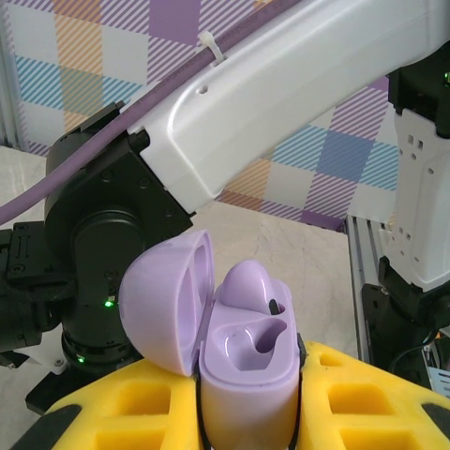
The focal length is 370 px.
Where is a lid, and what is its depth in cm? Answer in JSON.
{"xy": [166, 290], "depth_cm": 6.7}
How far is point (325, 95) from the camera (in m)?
0.199
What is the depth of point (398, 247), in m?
0.384
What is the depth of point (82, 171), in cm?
17.5
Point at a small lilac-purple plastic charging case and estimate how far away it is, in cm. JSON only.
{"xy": [179, 322], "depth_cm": 6.8}
